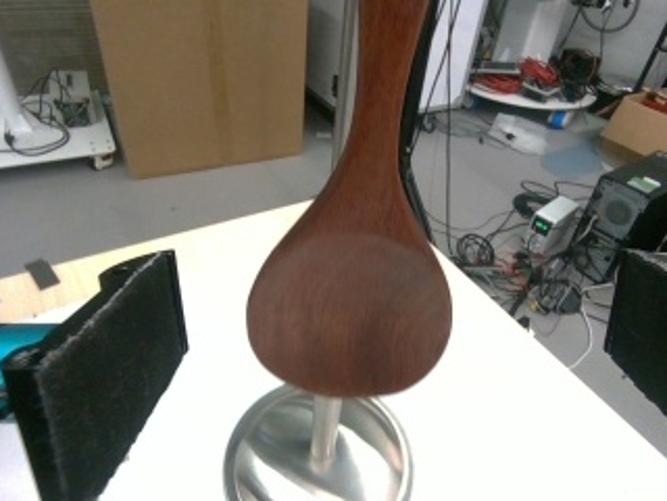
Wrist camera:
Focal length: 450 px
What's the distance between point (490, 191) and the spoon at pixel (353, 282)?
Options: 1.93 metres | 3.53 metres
1.93 metres
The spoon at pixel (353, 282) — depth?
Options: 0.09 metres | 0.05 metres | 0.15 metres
0.15 metres
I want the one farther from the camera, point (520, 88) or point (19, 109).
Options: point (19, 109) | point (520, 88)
point (520, 88)
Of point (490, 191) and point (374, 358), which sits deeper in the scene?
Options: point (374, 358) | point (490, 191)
point (490, 191)
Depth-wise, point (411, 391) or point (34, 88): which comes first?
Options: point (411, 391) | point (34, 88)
point (411, 391)
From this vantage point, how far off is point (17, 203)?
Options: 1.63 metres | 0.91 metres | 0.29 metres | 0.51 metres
1.63 metres
